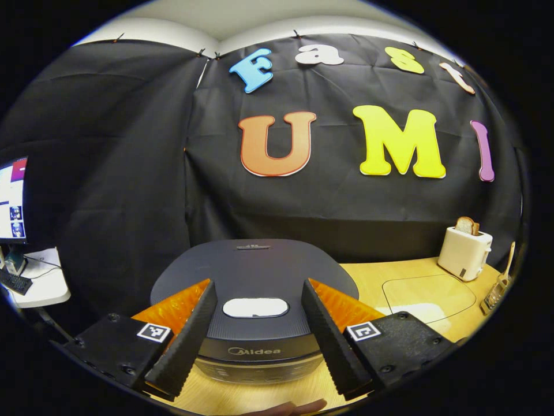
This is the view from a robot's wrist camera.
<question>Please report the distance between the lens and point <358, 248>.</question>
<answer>Approximately 56.0cm.</answer>
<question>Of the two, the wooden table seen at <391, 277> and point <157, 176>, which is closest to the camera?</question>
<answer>The wooden table seen at <391, 277>.</answer>
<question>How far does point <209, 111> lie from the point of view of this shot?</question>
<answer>Approximately 70.4cm.</answer>
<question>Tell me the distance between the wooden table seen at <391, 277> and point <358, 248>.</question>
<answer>Approximately 16.9cm.</answer>
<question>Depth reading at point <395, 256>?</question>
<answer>Approximately 53.4cm.</answer>
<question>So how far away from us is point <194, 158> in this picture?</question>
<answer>Approximately 69.2cm.</answer>
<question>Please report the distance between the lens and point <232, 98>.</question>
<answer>Approximately 70.4cm.</answer>
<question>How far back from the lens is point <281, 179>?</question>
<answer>Approximately 61.4cm.</answer>
